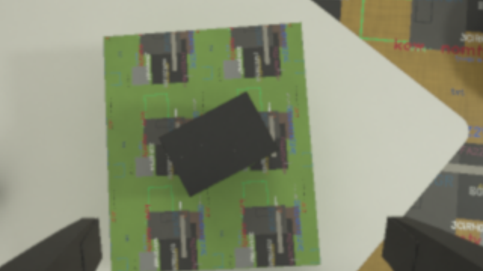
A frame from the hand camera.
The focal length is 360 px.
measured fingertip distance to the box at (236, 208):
6 inches
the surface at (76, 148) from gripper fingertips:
11 inches
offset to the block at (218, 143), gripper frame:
left: 0 inches, up: 0 inches and forward: 4 inches
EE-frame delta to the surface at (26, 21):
left: 8 inches, up: 4 inches and forward: 11 inches
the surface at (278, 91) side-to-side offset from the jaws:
right: 2 inches
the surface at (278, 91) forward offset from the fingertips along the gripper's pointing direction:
7 inches
